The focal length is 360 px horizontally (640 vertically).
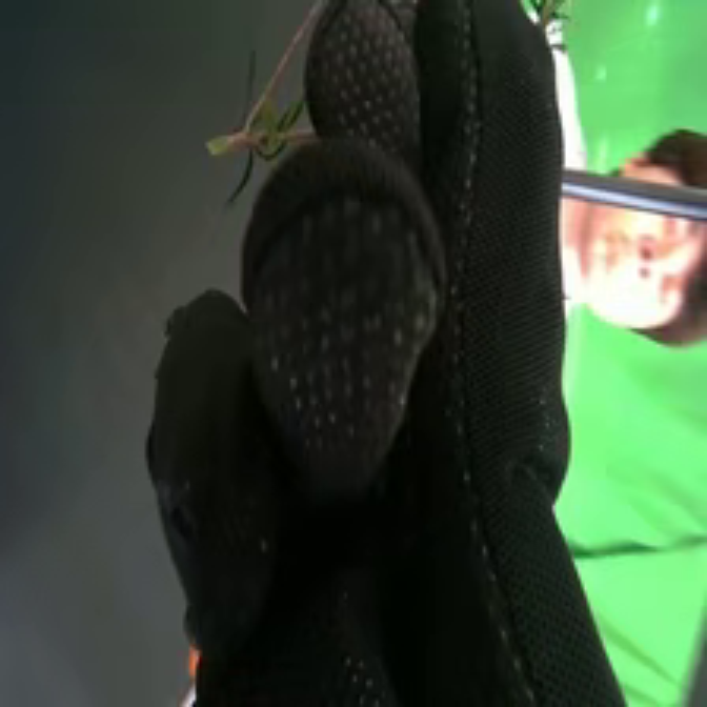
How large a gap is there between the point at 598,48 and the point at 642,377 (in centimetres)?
54.4

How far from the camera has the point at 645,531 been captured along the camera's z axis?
1.027m

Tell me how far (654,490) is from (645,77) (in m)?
0.656

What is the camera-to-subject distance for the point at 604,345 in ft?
3.394

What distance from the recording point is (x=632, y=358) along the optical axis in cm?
101.3

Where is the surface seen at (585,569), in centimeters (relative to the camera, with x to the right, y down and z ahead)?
(70.5, 38.2, 109.3)

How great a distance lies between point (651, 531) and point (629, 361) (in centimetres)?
28.6

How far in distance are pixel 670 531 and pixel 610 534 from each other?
144 millimetres

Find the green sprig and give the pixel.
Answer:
[273,140]

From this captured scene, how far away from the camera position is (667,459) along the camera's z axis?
0.998 metres

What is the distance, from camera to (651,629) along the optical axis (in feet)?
3.429

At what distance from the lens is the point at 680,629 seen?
3.344 feet

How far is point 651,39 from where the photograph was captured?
0.975 m

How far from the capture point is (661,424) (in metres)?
0.998

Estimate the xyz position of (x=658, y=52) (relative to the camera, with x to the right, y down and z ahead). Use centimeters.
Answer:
(82.5, -46.1, 97.1)
